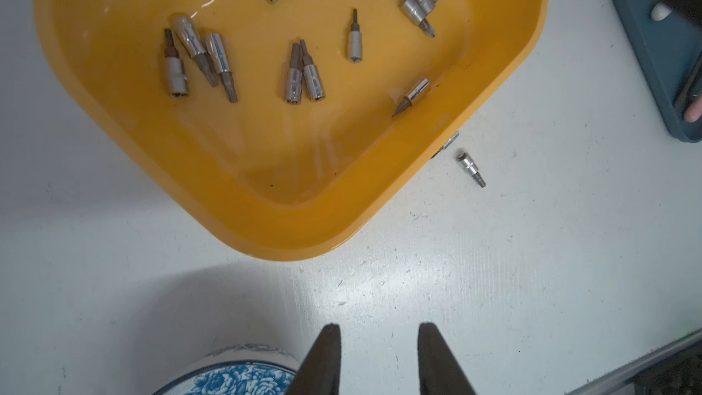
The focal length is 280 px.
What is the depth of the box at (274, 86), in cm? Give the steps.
Actual span ~ 21.6 cm
Edges: (63, 86), (499, 86)
Span in the image = 499 - 63 = 436 px
Distance = focal length * actual span / span in the image = 280 * 21.6 / 436 = 13.9 cm
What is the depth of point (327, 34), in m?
0.204
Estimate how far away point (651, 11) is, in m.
0.303
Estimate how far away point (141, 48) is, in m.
0.162
